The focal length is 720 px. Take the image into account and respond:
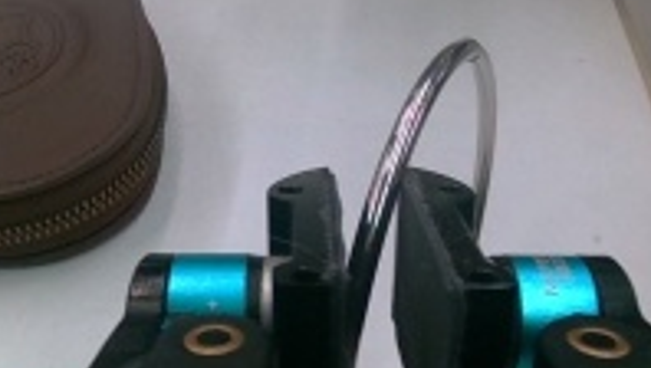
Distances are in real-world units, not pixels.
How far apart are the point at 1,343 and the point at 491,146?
0.471ft

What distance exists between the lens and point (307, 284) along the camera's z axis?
0.08 metres

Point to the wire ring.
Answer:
[429,96]

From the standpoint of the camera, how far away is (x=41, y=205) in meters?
0.17

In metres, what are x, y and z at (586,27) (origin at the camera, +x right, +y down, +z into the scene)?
(0.093, -0.056, 0.262)

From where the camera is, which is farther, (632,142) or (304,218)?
(632,142)

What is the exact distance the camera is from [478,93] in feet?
0.76

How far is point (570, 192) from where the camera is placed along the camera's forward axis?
0.21 m

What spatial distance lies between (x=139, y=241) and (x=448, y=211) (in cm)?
11.3

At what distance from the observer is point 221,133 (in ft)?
0.72

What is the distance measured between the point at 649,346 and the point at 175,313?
0.173ft

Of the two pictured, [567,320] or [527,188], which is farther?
[527,188]

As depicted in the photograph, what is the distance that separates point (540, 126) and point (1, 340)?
166 millimetres

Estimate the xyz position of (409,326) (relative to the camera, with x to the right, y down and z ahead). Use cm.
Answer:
(1.2, 2.1, 10.3)

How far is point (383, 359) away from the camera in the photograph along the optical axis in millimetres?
171

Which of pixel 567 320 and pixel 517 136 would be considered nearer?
pixel 567 320

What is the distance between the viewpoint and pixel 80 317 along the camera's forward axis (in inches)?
6.85

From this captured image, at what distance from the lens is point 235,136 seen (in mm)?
218
